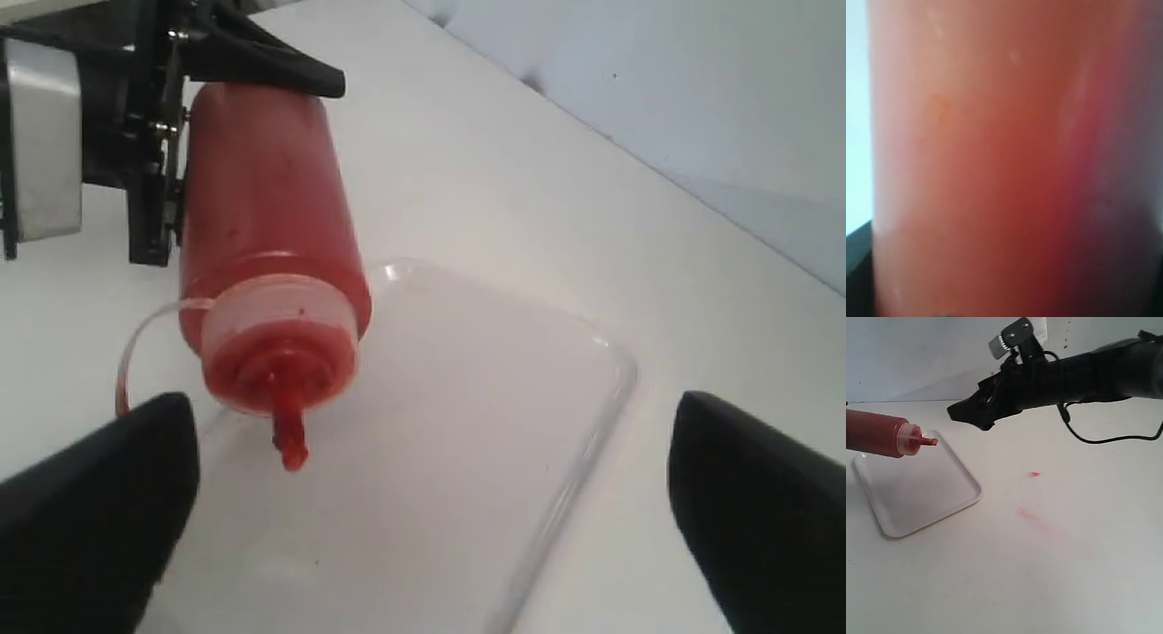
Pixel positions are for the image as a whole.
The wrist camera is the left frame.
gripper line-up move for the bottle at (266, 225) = Left by 49 mm and up by 22 mm
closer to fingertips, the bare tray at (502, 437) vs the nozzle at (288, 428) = The nozzle
